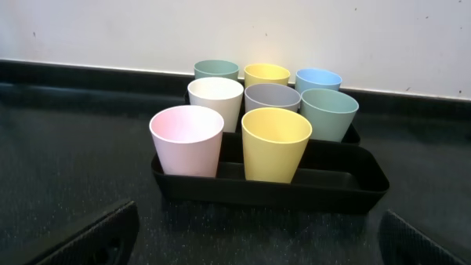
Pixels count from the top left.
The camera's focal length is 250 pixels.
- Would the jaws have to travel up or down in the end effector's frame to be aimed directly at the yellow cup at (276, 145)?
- Move the gripper down.
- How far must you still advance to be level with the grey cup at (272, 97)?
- About 300mm, forward only.
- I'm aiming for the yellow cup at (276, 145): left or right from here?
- That's right.
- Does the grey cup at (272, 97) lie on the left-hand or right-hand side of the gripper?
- right
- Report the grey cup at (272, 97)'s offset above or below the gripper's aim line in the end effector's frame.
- It's 36mm down.
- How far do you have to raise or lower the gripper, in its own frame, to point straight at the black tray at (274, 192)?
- You'd move 98mm down.
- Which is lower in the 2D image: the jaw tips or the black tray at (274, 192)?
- The jaw tips are lower in the 2D image.
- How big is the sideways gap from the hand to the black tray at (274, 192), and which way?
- 22mm right to line up with the black tray.
